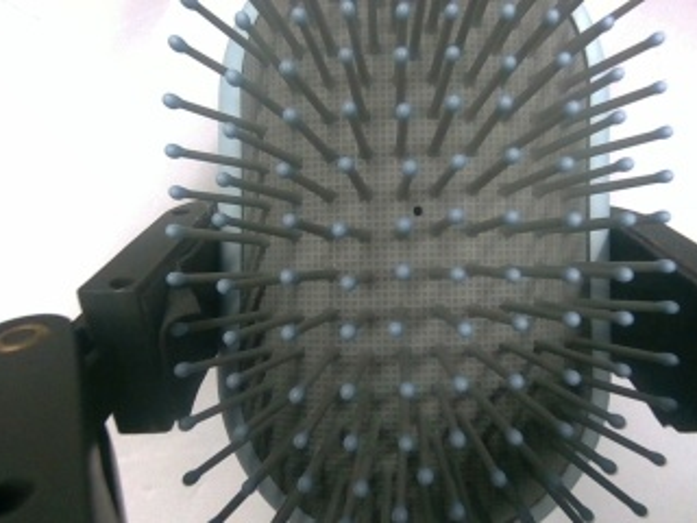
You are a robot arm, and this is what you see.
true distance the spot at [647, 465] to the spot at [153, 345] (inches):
6
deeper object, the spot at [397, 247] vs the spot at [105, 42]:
spot at [105, 42]
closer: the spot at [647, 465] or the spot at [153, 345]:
spot at [153, 345]
